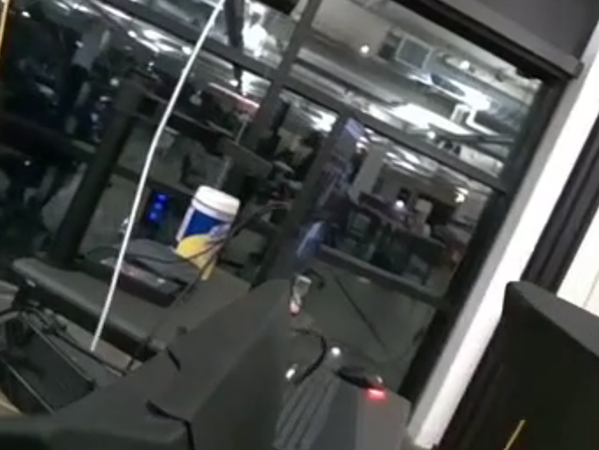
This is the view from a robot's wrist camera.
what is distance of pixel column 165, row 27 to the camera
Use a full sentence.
Along the camera's viewing axis, pixel column 165, row 27 is 316.7 cm out.

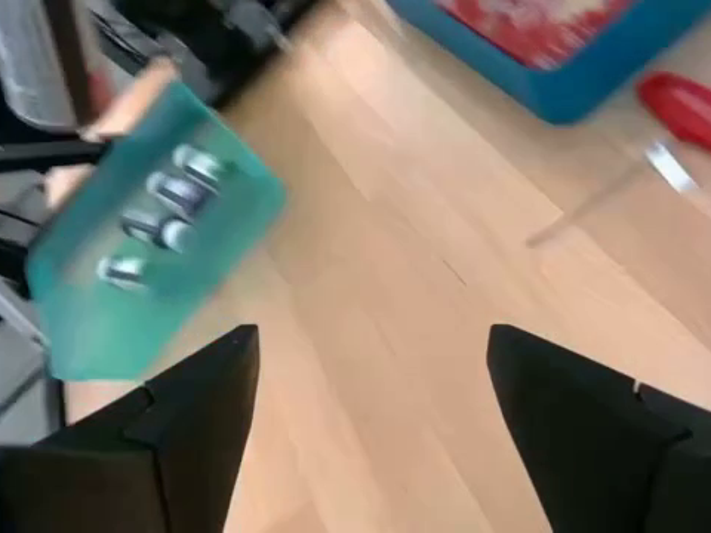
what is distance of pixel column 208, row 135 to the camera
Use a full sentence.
Along the camera's viewing axis, pixel column 208, row 135 is 49.6 cm out.

